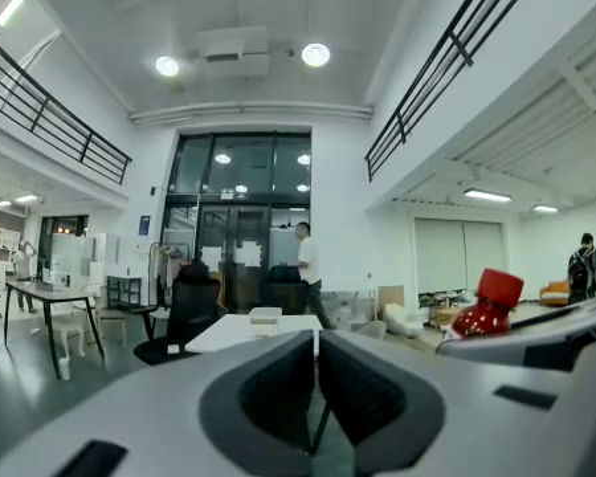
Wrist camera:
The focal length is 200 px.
- Find the depth of pixel (x=174, y=180). Use m. Digits only.
= 4.5
- What's the distance from my viewpoint to pixel (x=367, y=249) (m)? Digits only.
= 4.0
- What depth would a depth sensor at the camera report for pixel (x=317, y=232) (m)? Digits only.
= 4.1
- Roughly how far is pixel (x=208, y=139) from pixel (x=360, y=129) in the actual scene (m)? Digits only.
= 3.9
- Taking depth into account, what's the distance between pixel (x=317, y=232) and pixel (x=133, y=223) (m)? Digits only.
= 4.2
